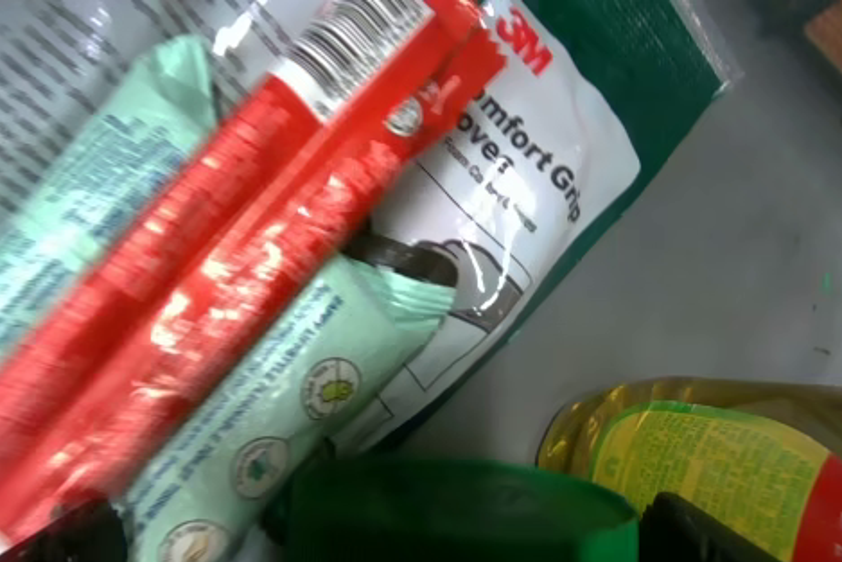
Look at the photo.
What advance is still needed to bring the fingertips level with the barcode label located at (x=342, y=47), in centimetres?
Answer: 4.0 cm
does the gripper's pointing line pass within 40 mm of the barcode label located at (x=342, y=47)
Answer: No
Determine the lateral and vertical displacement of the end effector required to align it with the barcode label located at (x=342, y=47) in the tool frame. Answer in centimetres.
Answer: 0.6 cm to the left, 7.1 cm up
